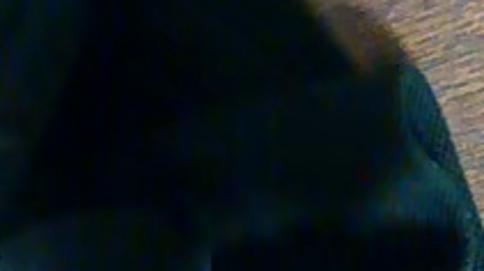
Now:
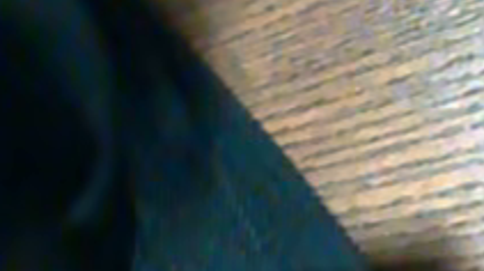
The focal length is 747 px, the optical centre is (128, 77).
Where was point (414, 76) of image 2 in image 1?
out of view
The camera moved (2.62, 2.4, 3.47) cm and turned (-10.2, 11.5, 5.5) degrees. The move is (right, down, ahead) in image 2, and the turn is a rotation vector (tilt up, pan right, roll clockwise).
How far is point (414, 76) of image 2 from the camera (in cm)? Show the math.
In image 1: out of view, so can't triangulate
Estimated depth ≈ 8.8 cm
